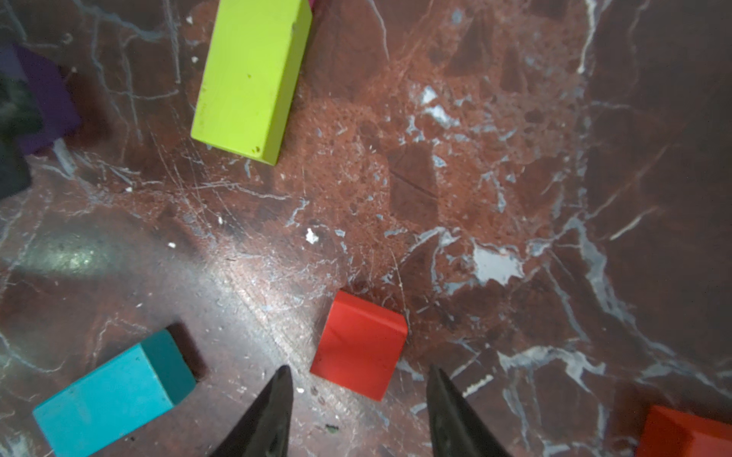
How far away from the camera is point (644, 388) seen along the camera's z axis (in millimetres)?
106

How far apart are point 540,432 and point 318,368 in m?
0.099

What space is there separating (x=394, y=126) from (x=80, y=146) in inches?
5.61

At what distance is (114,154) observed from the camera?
0.382 feet

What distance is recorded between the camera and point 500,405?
0.110 metres

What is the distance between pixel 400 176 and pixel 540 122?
5.9cm

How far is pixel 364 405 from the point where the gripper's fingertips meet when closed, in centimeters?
3.0

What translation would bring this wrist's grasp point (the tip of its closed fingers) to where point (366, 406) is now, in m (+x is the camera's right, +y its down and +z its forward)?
(0.003, 0.023, 0.020)

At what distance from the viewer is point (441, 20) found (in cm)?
10.3

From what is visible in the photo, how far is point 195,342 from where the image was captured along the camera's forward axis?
119mm

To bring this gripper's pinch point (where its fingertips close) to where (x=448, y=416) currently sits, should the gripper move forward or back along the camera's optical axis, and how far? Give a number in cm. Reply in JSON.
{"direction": "back", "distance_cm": 2.3}

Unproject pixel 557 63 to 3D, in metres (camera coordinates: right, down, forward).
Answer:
(0.078, -0.061, 0.101)

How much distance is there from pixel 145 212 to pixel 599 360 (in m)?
0.205

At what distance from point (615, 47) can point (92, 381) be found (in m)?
0.245

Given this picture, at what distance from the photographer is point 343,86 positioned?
10.7cm

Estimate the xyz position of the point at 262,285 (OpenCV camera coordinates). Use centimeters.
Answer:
(-4.3, 2.3, 11.5)

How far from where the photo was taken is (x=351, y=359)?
0.099m

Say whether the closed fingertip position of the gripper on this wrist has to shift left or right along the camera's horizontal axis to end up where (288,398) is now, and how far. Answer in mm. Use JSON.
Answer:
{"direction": "left", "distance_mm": 25}

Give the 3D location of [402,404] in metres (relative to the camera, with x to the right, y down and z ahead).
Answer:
(0.020, 0.072, 0.114)

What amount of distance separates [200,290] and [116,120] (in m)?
0.080

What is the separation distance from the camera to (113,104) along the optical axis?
0.115m

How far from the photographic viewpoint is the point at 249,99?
9.5 centimetres
